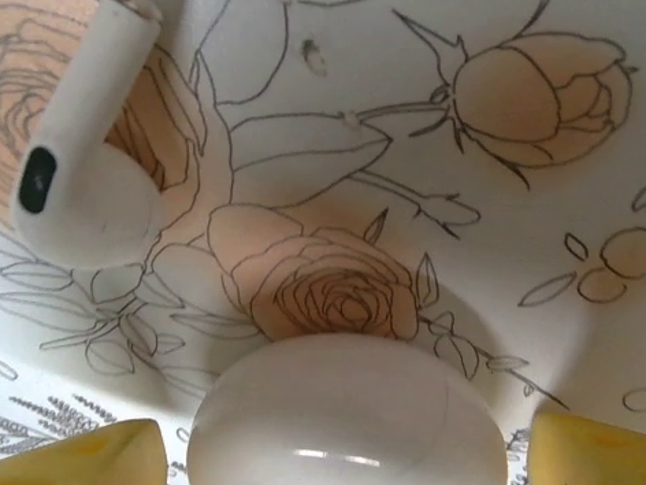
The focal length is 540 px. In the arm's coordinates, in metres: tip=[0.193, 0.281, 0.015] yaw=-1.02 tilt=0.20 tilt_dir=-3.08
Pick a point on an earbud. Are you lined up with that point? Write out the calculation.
Earbud: pixel (85, 203)
Going straight down, the gripper lands at: (347, 440)
Gap right in the image: about -0.028 m
Gap up in the image: about 0.052 m
Image right, in the arm's axes = (cos(yaw), sin(yaw)) = (cos(-1.02), sin(-1.02)) = (0.523, -0.852)
Image up, in the arm's axes = (-sin(yaw), cos(yaw)) = (0.852, 0.523)
Move = gap right * image right + gap up * image up = -0.028 * (0.523, -0.852) + 0.052 * (0.852, 0.523) = (0.030, 0.051) m
New position = tip + move = (0.193, 0.281) + (0.030, 0.051) = (0.223, 0.332) m
Distance to move = sqrt(0.030^2 + 0.051^2) = 0.059 m
Lined up (within 0.02 m)? 0.059 >= 0.02, so no
